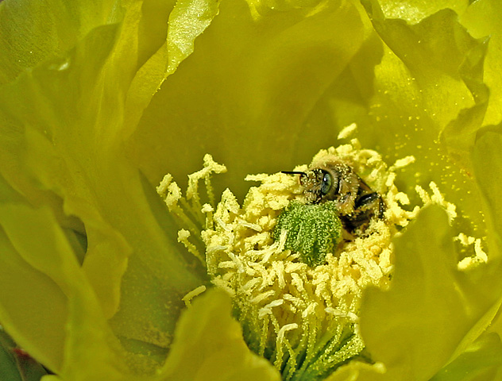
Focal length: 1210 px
(1) From where this photo was taken, how far away is the bee at 341,192?
Solution: Roughly 13.3 cm from the viewpoint.
(2) The flower center at 300,253 — depth?
Solution: I'd estimate 13.2 cm.
(3) Let me know whether the green plant part at 310,230 is farther from the camera than 30 cm.
Solution: Nope.
(4) depth of the spot at pixel 175,175
Solution: 13.9 cm, roughly.
(5) what is distance of the spot at pixel 352,159 to the camera
Solution: It's 13.9 cm away.
(6) How far is the bee at 341,192 to the green plant part at 310,230?
Solution: roughly 0.6 cm
(7) Compute the depth of the spot at pixel 395,116 in camera coordinates.
Solution: It's about 13.8 cm away.
